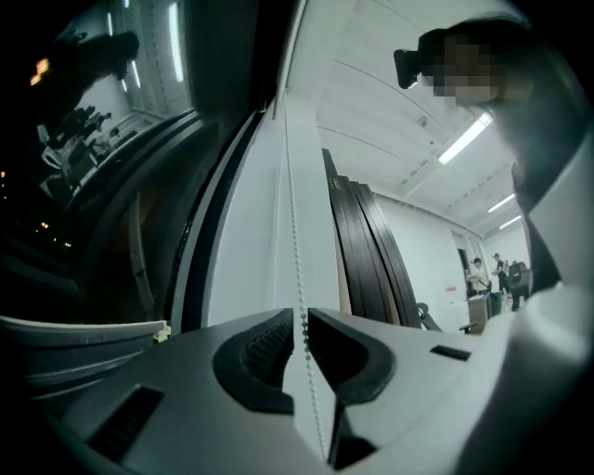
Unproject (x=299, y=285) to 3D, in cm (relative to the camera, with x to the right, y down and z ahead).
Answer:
(0.1, 9.1, 26.1)

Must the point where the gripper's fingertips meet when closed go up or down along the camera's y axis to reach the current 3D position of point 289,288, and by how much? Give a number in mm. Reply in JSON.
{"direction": "down", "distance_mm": 42}

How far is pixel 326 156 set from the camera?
24.09 inches

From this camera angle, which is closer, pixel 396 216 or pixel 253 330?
pixel 253 330

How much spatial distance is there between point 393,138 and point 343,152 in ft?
2.668

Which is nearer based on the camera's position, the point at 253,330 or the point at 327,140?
the point at 253,330

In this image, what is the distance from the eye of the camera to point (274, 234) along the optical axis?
29.5cm

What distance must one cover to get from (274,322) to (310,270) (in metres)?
0.210

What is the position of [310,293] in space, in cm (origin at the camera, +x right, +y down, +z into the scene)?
(2.3, 10.9, 26.3)

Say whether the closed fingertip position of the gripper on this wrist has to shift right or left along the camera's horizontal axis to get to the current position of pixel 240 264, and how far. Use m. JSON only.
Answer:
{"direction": "left", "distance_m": 0.118}

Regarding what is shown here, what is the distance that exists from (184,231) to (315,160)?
0.443 m

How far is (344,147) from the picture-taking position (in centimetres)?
187.3

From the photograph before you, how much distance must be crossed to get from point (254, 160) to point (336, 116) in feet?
5.954

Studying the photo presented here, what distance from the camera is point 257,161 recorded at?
379mm

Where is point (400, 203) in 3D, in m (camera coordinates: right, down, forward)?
(2.355, -0.806, 2.777)

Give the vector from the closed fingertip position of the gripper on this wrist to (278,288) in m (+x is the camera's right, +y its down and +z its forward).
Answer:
(-0.045, 0.041, 0.141)

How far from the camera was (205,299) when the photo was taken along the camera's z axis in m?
0.195

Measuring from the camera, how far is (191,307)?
17.4cm

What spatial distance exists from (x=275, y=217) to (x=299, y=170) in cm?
19.5

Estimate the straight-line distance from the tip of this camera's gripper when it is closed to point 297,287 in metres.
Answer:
0.155

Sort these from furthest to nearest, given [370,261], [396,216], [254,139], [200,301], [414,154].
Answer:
[396,216] → [414,154] → [370,261] → [254,139] → [200,301]

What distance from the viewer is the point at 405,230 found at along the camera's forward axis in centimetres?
244.9

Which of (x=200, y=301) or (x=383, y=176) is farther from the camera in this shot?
(x=383, y=176)

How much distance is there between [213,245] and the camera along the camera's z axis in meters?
0.224

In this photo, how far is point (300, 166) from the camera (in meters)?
0.414

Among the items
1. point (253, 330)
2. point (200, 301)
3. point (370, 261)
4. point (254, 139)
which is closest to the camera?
point (253, 330)

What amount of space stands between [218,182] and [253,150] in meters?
0.207
